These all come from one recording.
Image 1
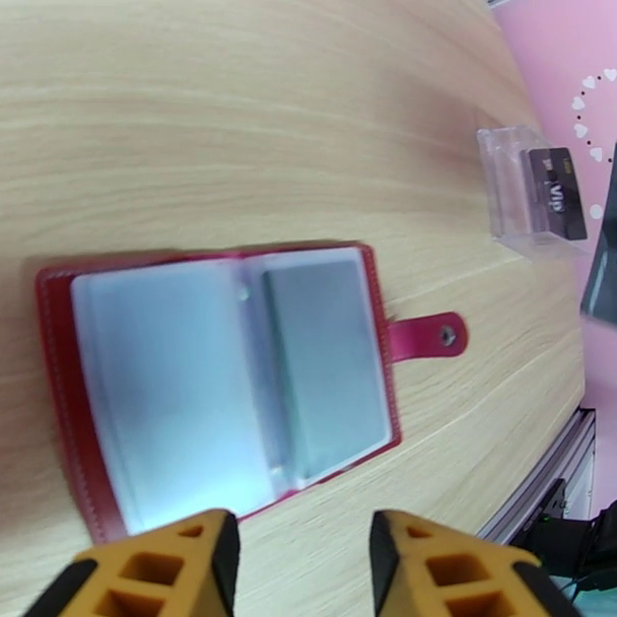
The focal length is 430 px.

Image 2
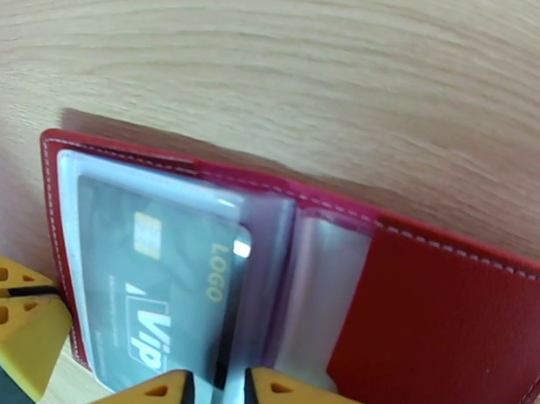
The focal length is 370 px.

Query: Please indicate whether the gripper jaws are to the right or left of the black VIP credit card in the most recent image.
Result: Right.
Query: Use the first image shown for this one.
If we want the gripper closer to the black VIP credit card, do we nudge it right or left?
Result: Right.
